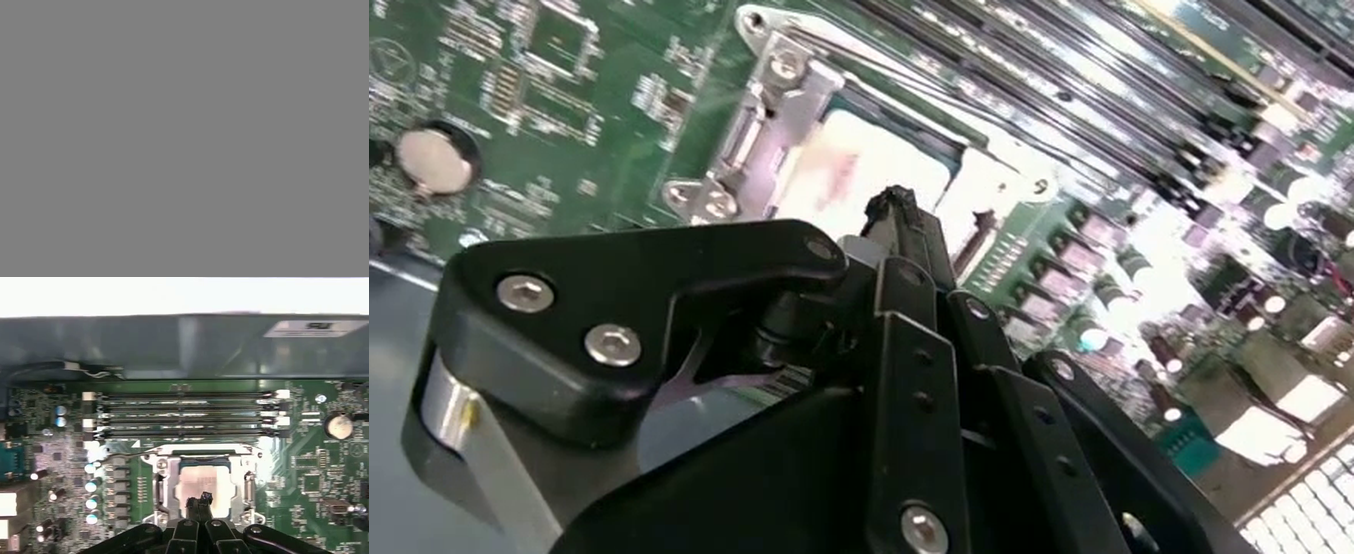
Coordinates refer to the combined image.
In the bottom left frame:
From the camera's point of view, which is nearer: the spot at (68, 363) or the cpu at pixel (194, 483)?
the spot at (68, 363)
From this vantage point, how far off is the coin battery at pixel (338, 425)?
18.9cm
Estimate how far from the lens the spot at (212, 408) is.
19.1cm
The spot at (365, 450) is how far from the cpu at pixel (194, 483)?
15.2cm
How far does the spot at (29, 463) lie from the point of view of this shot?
19.1cm
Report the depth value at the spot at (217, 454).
19.0cm
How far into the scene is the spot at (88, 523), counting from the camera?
19.3cm
